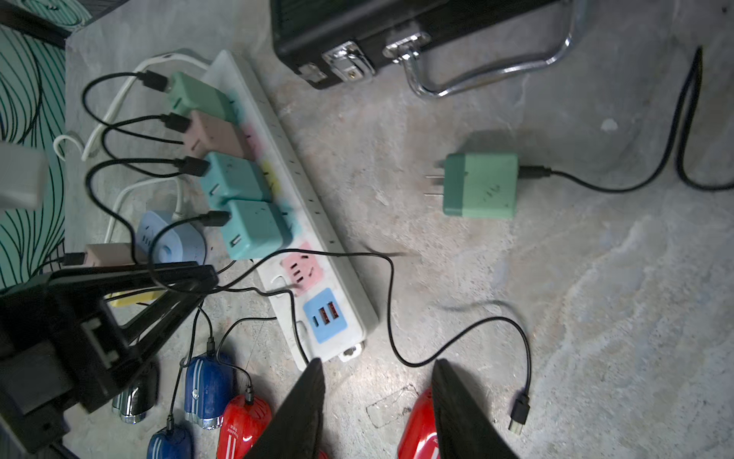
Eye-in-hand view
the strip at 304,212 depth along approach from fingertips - 14.3 cm
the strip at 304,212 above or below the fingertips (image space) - above
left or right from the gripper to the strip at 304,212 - left
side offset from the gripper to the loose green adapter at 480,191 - right 7.0 cm
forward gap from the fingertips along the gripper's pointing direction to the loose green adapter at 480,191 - 10.2 cm
